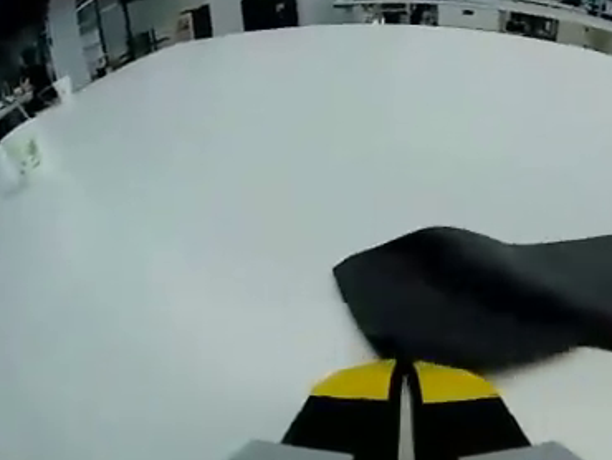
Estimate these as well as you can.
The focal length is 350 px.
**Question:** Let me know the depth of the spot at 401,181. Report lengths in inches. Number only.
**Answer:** 9.8

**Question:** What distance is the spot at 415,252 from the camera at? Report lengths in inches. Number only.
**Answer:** 7.0

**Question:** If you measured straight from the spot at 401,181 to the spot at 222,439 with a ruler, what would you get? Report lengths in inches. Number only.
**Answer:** 8.1

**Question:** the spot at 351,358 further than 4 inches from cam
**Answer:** yes

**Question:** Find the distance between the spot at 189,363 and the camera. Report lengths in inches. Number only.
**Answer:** 6.5

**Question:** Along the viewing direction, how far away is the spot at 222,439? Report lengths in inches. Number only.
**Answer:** 5.2

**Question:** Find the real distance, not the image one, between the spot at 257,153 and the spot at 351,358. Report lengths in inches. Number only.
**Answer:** 8.8

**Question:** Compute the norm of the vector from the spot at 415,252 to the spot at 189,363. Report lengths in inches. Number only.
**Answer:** 5.3

